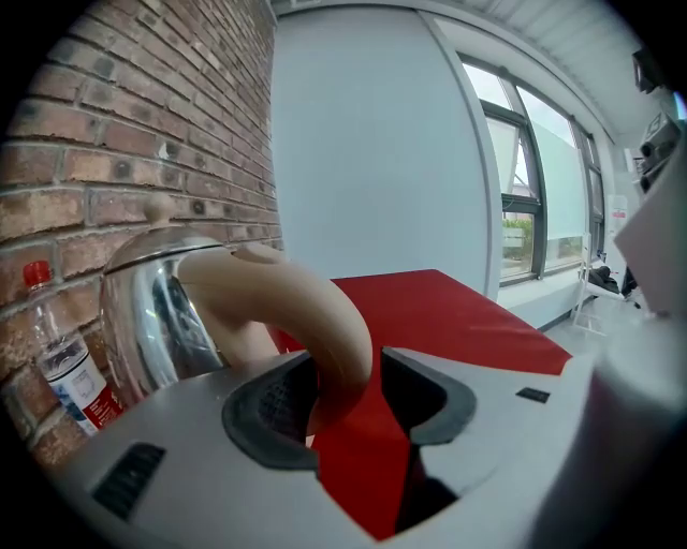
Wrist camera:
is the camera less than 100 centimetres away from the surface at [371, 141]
yes

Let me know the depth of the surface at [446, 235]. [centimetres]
approximately 66.4 centimetres

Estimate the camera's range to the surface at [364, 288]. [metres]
approximately 0.508 metres

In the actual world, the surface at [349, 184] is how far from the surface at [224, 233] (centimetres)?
approximately 50.3 centimetres

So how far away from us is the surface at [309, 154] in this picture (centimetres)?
approximately 60.9 centimetres

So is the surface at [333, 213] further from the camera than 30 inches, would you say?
no

